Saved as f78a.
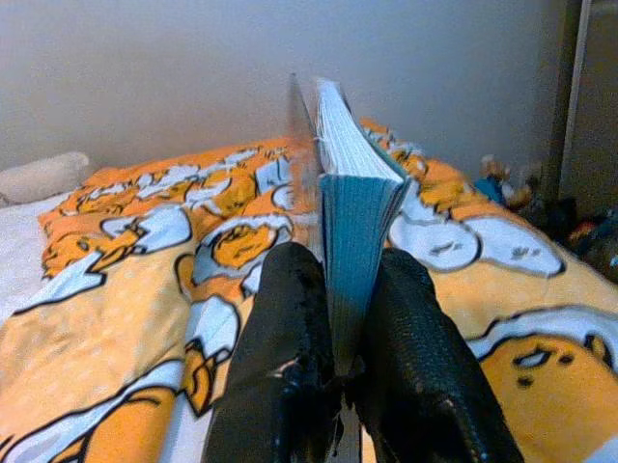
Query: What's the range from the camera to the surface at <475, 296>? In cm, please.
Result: The surface at <475, 296> sits about 38.2 cm away.
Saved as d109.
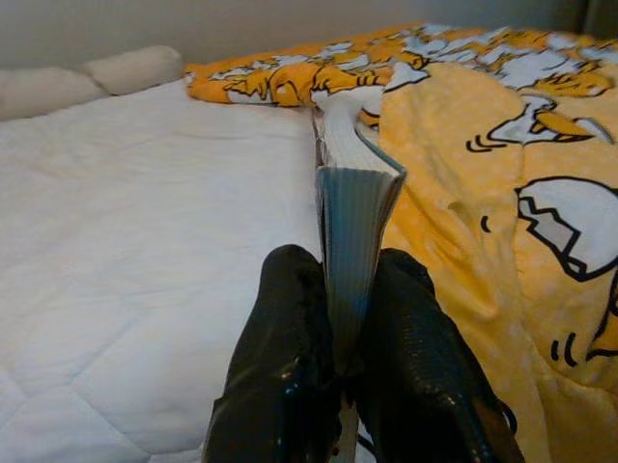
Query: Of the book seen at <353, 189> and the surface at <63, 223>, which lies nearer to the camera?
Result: The nearer one is the book seen at <353, 189>.
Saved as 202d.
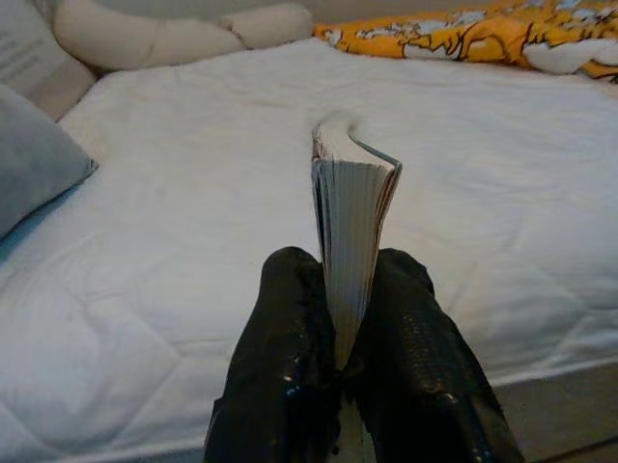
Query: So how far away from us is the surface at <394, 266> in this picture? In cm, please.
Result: 7.3 cm from the camera.
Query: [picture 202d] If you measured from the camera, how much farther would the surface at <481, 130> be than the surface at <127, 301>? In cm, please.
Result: Close to 22.2 cm.
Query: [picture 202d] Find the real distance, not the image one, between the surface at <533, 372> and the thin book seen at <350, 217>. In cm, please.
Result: roughly 40.3 cm
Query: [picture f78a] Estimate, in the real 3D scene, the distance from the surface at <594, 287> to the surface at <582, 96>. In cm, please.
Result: It's about 108.5 cm.
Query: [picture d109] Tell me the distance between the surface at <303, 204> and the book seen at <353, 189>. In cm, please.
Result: My estimate is 43.0 cm.
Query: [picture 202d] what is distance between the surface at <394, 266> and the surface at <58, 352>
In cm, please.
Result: My estimate is 37.4 cm.
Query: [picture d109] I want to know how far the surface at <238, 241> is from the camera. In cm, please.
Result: 45.2 cm from the camera.
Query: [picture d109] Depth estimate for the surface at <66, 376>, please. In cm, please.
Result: The depth is 34.2 cm.
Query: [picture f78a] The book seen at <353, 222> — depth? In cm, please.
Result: That's 6.9 cm.
